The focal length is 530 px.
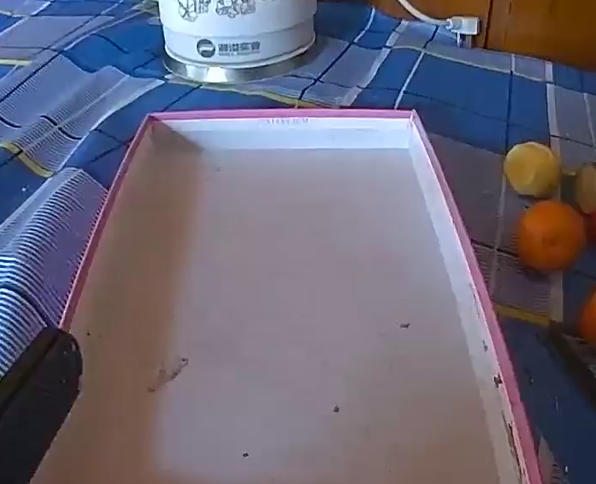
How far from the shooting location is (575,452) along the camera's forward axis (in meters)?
0.08

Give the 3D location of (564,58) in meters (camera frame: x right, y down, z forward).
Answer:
(0.310, -0.205, 0.523)

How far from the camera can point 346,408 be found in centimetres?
22.0

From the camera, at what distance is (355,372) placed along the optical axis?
0.767 feet

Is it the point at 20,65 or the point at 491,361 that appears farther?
the point at 20,65

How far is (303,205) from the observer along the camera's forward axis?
0.32m

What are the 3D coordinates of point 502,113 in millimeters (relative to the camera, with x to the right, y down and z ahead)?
(176, -107, 415)

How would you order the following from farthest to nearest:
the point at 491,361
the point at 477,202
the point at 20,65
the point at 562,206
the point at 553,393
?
1. the point at 20,65
2. the point at 477,202
3. the point at 562,206
4. the point at 491,361
5. the point at 553,393

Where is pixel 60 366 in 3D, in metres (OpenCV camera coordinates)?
(-0.044, 0.024, 0.090)

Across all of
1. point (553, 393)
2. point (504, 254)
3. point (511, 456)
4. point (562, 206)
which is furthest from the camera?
point (504, 254)

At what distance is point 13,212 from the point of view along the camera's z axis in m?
0.32

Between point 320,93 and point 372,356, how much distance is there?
10.11 inches

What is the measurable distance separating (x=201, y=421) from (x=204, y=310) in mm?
63

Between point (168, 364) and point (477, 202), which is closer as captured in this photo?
point (168, 364)

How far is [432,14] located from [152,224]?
16.77 inches

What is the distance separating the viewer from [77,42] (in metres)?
0.49

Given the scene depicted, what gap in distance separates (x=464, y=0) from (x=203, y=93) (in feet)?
1.05

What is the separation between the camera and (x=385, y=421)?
215 millimetres

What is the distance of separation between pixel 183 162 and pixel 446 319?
205 mm

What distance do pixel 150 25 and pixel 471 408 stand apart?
0.51 metres

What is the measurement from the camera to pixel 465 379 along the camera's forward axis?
0.748 ft

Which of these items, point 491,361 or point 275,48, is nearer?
point 491,361

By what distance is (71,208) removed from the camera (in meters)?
0.30
